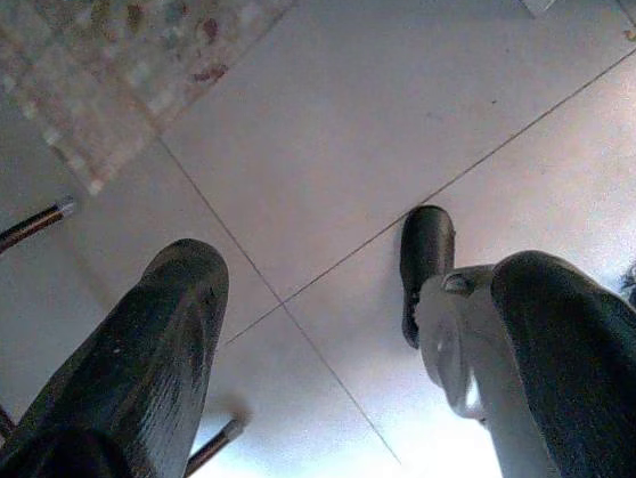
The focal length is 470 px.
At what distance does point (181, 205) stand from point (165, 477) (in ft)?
2.148

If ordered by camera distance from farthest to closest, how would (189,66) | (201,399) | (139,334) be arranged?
(189,66) → (201,399) → (139,334)

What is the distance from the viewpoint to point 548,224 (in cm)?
59.6

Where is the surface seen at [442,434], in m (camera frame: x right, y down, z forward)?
(0.183, 0.286, 0.669)

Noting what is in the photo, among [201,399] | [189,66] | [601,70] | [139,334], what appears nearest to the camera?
[139,334]

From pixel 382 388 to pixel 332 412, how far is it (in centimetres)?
8.7

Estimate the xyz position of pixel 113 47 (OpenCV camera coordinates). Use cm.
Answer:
(-29.5, -27.6, 67.9)

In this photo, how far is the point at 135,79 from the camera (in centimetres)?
68.0

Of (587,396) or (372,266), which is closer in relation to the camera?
(587,396)

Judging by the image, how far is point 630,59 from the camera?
55.4 cm

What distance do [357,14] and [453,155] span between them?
0.222 meters

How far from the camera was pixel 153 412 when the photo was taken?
0.063m

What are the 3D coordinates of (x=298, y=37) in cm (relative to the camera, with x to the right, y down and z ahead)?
(-2.6, -27.0, 62.4)

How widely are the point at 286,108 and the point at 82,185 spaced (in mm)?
341

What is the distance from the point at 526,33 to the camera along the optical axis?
1.868 ft

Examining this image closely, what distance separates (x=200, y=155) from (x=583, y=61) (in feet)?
1.705

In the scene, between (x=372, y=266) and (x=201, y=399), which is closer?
(x=201, y=399)

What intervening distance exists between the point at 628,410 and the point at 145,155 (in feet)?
2.346

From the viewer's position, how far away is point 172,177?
0.690 metres

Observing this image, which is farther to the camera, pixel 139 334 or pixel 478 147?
pixel 478 147

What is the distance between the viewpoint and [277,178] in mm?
657

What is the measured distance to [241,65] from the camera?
646mm

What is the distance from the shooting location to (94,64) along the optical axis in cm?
68.9
